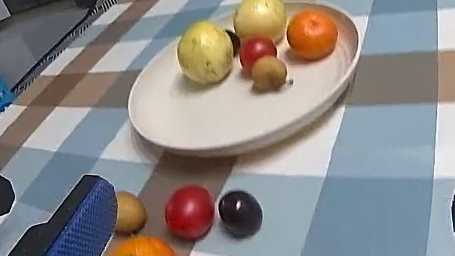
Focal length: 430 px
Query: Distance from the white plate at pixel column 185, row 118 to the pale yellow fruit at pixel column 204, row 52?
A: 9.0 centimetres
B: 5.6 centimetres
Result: B
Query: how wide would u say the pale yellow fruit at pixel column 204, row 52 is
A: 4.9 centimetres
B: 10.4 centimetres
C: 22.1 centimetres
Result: A
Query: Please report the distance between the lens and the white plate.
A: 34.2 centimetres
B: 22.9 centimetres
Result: A
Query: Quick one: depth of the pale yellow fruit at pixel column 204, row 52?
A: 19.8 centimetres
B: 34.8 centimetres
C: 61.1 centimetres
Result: B
